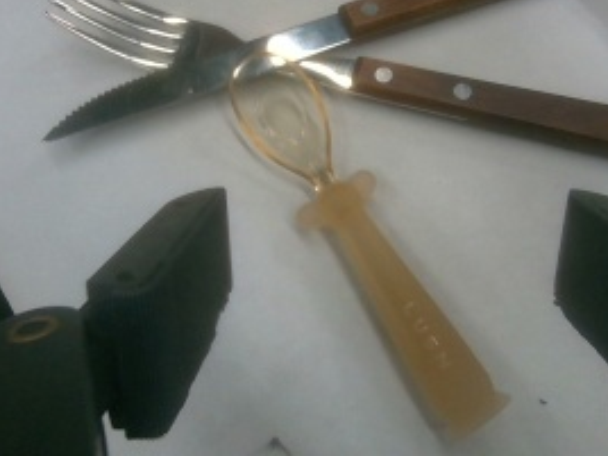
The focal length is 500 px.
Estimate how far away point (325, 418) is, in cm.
14.3
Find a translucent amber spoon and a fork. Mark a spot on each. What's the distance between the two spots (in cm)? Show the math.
Translucent amber spoon: pixel (277, 98), depth ≈ 17.2 cm
Fork: pixel (128, 28), depth ≈ 18.3 cm
Difference across the image ≈ 6.4 cm
Depth difference = 18.3 - 17.2 = 1.1 cm
Total distance = sqrt(difference across the image^2 + depth difference^2) = sqrt(6.4^2 + 1.1^2) = 6.5 cm
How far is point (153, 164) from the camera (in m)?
0.167
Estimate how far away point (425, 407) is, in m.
0.143
